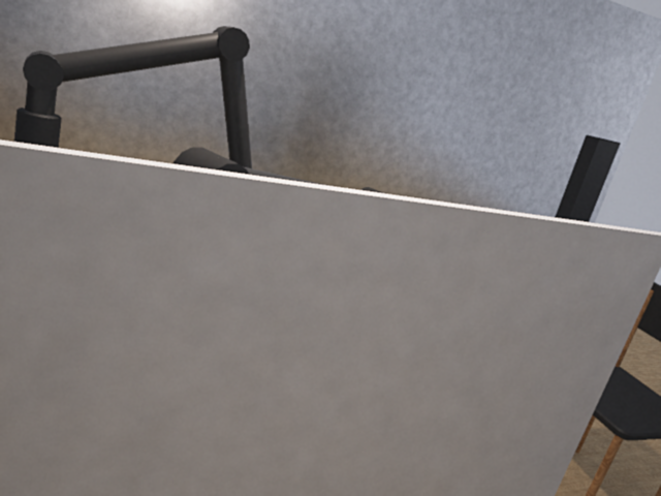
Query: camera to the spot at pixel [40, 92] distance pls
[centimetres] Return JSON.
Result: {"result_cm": 86.0}
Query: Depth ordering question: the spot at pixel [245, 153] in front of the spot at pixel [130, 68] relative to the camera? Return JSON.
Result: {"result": false}
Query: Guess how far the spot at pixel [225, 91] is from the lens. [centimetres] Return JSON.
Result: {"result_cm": 99.3}
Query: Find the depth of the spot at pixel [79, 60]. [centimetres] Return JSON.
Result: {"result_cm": 86.7}
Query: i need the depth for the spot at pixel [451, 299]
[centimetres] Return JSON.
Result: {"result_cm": 85.5}
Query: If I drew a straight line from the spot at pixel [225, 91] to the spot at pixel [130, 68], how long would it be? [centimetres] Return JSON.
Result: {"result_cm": 17.3}
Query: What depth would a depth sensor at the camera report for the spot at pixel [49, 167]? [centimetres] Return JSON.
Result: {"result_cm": 58.1}
